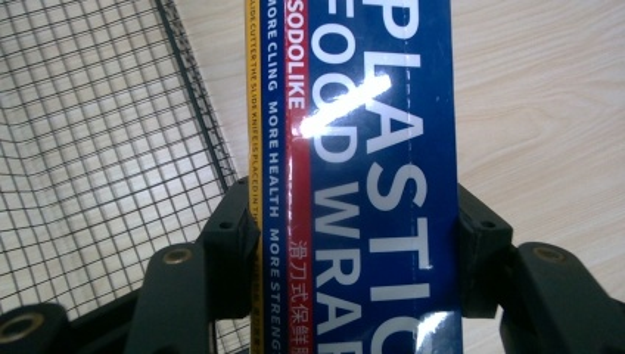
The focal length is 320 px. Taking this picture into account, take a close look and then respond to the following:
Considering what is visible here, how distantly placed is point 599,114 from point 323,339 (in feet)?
1.128

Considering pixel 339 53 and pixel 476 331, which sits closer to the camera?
pixel 339 53

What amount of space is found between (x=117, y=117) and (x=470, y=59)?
0.960 ft

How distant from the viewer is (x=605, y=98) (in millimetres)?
282

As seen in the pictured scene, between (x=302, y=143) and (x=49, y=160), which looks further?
(x=49, y=160)

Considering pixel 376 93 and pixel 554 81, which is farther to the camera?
pixel 554 81

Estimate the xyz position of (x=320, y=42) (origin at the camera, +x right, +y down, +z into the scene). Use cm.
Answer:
(0.2, -2.8, 6.6)

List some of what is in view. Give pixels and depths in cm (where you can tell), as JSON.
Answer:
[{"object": "food wrap box", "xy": [369, 176], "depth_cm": 6.5}, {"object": "wire basket", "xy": [96, 148]}]

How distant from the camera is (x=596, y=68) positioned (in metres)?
0.282

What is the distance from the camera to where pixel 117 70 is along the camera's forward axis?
246mm

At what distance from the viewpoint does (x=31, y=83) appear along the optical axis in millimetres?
241

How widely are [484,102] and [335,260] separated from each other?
0.867 feet

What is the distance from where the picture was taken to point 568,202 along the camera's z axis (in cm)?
27.7

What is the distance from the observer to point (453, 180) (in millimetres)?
68

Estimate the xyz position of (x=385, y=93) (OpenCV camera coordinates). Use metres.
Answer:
(0.015, -0.017, 0.066)

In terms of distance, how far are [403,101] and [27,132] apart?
11.54 inches

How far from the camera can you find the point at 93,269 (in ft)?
0.800

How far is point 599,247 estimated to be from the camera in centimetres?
27.9
